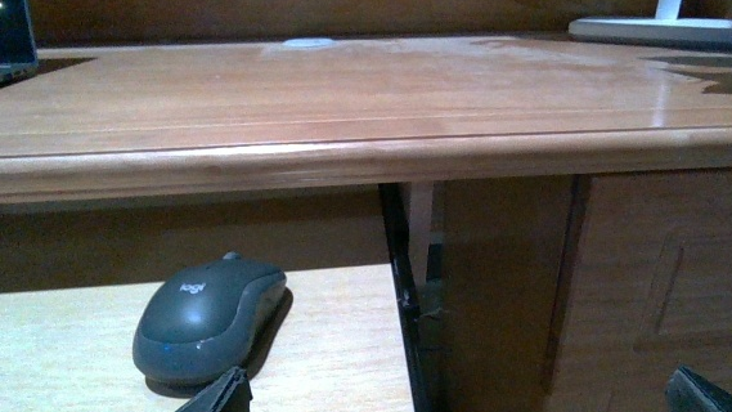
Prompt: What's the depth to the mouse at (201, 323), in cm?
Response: 22.3

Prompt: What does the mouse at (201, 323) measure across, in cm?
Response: 5.2

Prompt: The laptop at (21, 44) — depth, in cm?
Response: 47.1

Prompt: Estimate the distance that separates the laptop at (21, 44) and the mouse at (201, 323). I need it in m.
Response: 0.436

